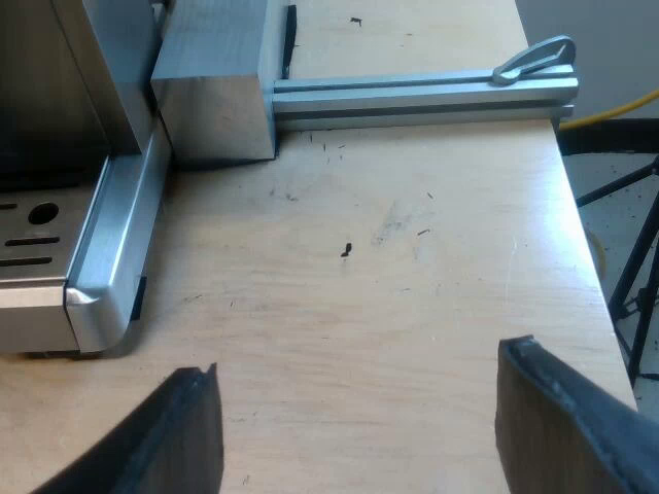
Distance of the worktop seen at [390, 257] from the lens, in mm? 429mm
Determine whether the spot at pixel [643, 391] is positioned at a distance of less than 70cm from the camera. no
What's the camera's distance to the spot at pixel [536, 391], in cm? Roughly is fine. 10cm
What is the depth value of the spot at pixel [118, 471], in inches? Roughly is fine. 3in
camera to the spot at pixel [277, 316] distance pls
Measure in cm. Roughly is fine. 40cm
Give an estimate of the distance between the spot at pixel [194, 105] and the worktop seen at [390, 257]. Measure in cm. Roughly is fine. 18cm
